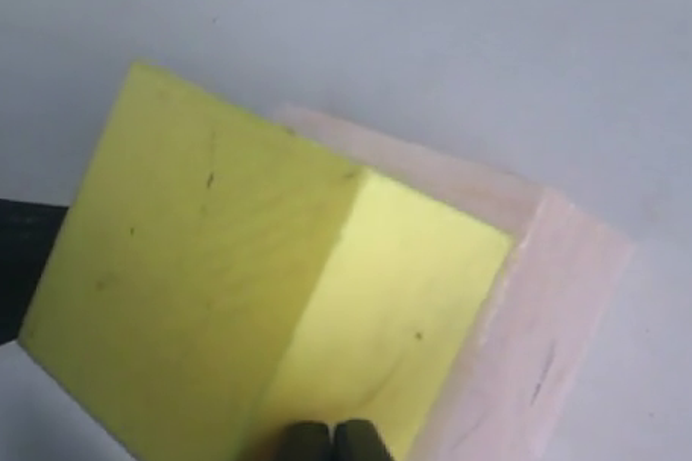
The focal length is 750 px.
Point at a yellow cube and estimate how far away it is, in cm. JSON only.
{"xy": [242, 284], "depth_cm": 11.8}
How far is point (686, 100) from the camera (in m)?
0.216
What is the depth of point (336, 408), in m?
0.126
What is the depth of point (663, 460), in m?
0.208
